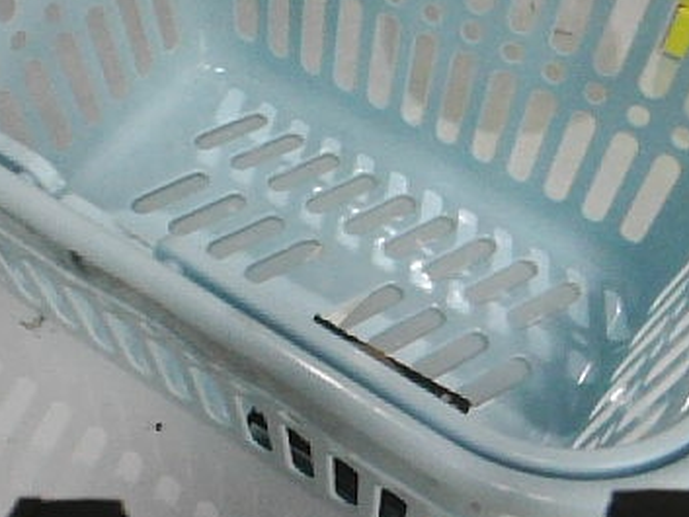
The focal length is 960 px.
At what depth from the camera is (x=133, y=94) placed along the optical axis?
18.21 inches

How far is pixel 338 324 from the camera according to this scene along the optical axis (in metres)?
0.421

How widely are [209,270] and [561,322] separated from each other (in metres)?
0.242

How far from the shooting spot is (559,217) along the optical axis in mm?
441

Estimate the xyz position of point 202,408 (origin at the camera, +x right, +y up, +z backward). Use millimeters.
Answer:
(-57, -60, -379)

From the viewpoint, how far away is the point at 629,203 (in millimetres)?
412

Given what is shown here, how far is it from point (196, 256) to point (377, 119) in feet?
0.829

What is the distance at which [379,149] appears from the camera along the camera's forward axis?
1.546 ft

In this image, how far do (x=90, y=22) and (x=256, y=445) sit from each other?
0.632ft

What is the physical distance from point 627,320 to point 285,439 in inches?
6.82

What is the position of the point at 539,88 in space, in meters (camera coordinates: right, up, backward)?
(0.080, 0.069, -0.399)

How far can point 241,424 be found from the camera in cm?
36.3

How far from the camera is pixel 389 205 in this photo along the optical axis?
458mm

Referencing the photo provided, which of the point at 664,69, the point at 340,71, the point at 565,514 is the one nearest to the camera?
the point at 565,514

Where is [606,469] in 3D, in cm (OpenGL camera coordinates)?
(5.5, -4.4, -20.0)

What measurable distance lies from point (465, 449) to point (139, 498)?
21.8 cm

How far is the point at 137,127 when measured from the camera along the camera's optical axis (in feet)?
1.546

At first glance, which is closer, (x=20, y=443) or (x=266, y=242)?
(x=20, y=443)

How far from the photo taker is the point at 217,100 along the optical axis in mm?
487

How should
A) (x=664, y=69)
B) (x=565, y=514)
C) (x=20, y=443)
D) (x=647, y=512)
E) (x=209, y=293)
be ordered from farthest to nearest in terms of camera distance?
(x=20, y=443) > (x=664, y=69) > (x=209, y=293) > (x=565, y=514) > (x=647, y=512)

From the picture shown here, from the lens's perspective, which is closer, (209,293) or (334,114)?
(209,293)

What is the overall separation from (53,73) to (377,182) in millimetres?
154

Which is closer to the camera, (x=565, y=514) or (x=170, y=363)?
(x=565, y=514)
